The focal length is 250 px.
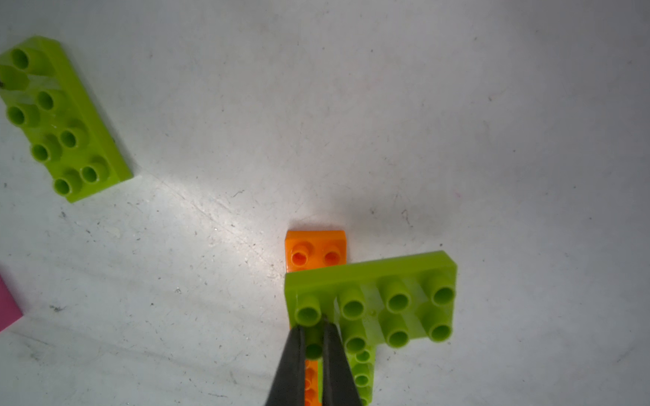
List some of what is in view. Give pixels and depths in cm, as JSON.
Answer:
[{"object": "pinwheel", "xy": [370, 284], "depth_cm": 9.3}, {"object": "loose lime brick", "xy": [61, 118], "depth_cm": 10.9}]

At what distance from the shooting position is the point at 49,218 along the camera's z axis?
5.20 inches

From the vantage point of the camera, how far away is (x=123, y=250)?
13.8 cm

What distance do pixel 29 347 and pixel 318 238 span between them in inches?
8.20

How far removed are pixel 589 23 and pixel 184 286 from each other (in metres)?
0.232

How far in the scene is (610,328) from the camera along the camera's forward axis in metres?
0.159

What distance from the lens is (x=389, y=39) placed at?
0.361 feet

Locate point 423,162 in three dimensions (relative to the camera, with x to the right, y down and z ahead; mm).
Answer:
(49, -19, 126)

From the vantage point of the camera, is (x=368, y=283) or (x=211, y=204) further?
(x=211, y=204)

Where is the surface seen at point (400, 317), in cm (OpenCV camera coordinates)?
(2.9, 4.1, 9.8)

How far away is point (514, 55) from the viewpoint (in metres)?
0.113

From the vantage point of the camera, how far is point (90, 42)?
0.108 m

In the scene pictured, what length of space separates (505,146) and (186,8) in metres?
0.158

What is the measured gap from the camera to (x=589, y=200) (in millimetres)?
134

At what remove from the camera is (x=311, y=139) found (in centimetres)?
12.2

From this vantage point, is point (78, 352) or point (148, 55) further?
point (78, 352)

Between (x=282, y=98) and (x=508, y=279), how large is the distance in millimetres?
155

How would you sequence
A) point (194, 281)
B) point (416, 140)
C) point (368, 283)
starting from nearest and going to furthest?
point (368, 283) → point (416, 140) → point (194, 281)
